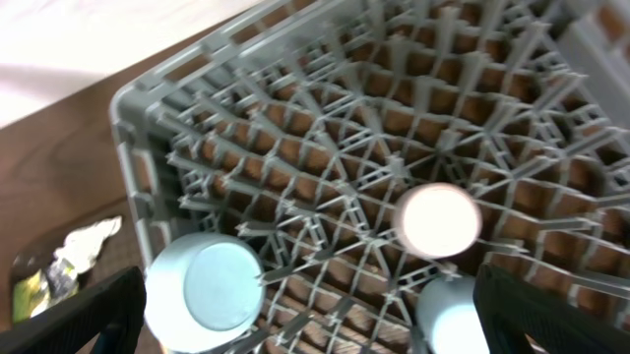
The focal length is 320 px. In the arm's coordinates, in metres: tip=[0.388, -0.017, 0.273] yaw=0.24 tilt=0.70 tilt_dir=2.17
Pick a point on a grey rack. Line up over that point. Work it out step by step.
Grey rack: pixel (342, 101)
Where the gripper would land: (381, 259)
Error right in the picture ≈ -0.040 m
Error up in the picture ≈ 0.185 m
Picture right, in the arm's axes = (cos(yaw), sin(yaw)) = (cos(0.24), sin(0.24)) = (0.971, 0.238)
Picture up, in the arm's axes = (-sin(yaw), cos(yaw)) = (-0.238, 0.971)
Move = error right * picture right + error up * picture up = -0.040 * (0.971, 0.238) + 0.185 * (-0.238, 0.971) = (-0.083, 0.170) m
Goal = tip + move = (0.388, -0.017) + (-0.083, 0.170) = (0.305, 0.153) m
Distance to move = sqrt((-0.083)^2 + 0.170^2) = 0.189 m
Lined up already (within 0.02 m)? 0.189 >= 0.02, so no
